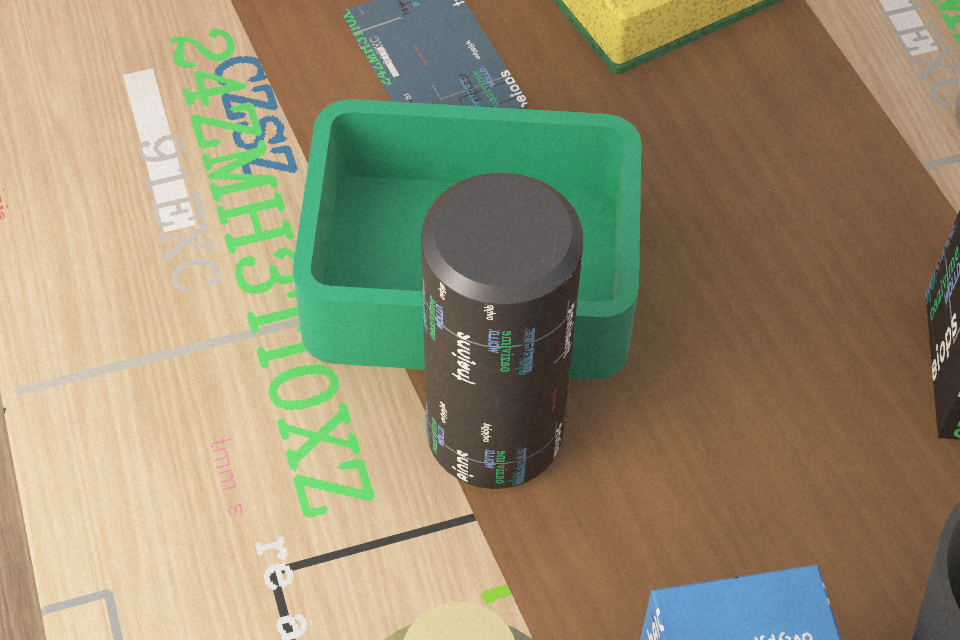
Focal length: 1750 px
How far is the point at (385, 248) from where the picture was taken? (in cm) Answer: ~72.3cm
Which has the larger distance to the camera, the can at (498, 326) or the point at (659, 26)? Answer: the point at (659, 26)
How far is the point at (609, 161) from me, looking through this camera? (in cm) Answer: ~72.2cm
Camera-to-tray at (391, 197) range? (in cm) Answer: ~73.7cm
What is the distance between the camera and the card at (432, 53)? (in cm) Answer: ~78.4cm
